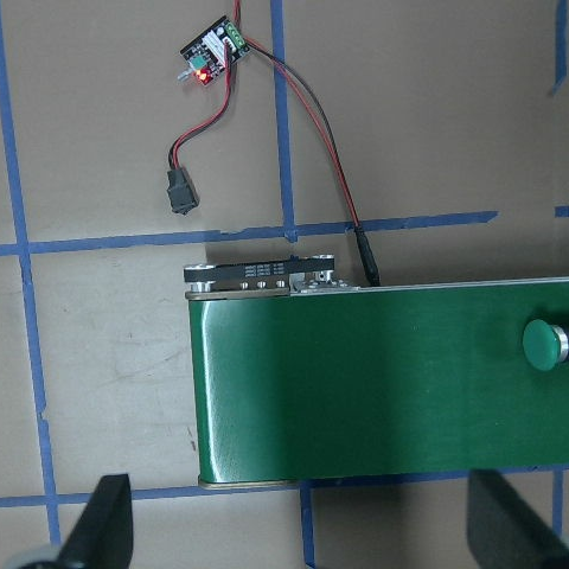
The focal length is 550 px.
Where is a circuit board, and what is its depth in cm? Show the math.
Location: (205, 52)
Edge pixels: (192, 69), (239, 30)
Size in pixels = √((239 − 192)² + (69 − 30)²) = 61 px
Real size ≈ 5.1 cm
Depth = focal length × real size / size in pixels = 550 × 5.1 / 61 = 46.0 cm
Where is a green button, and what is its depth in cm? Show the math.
Location: (539, 338)
Edge pixels: (541, 320), (541, 370)
Size in pixels = 370 − 320 = 50 px
Real size ≈ 3.9 cm
Depth = focal length × real size / size in pixels = 550 × 3.9 / 50 = 42.9 cm
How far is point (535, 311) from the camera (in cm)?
42.8
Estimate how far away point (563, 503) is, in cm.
52.4
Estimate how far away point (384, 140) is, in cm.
48.3
